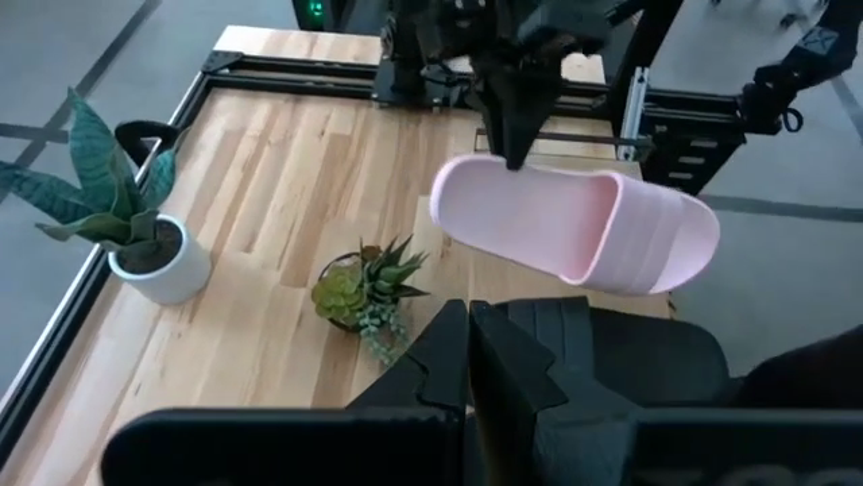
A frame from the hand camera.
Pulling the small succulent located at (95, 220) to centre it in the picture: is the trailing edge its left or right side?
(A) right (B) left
(B)
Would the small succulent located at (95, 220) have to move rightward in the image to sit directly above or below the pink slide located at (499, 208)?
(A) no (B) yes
(B)
